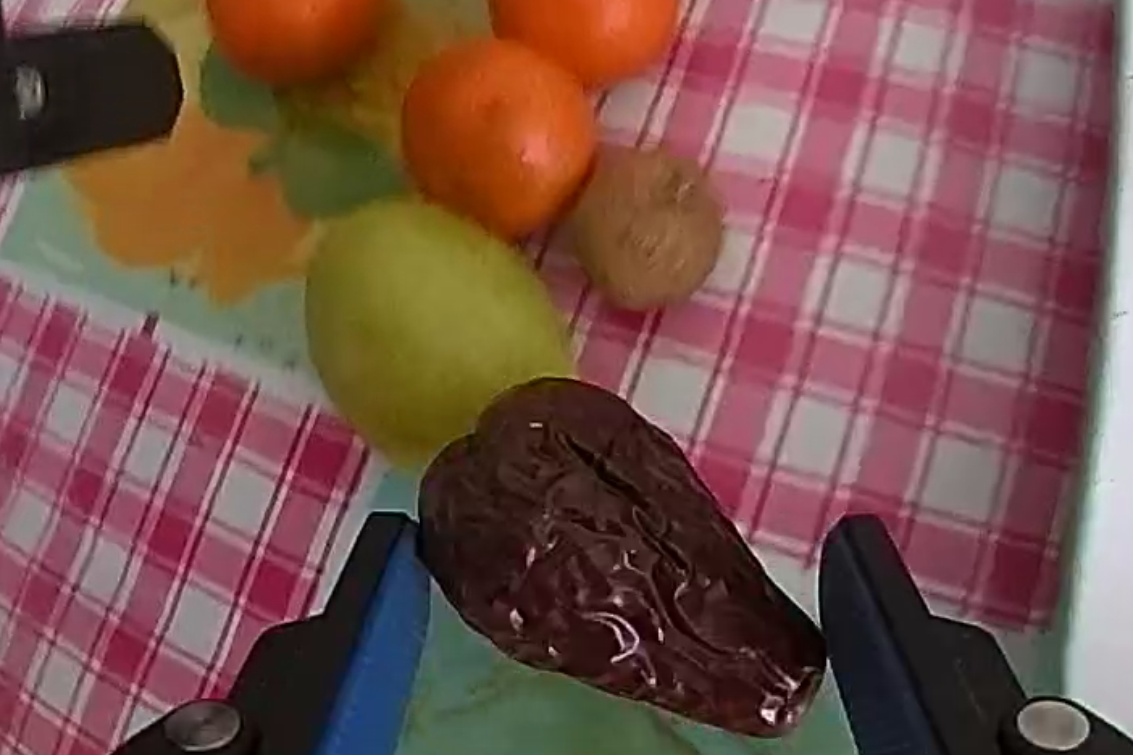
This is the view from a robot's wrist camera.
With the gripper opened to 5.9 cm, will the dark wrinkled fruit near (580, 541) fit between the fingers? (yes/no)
Yes
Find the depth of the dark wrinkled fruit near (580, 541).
Estimated at 10.2 cm.
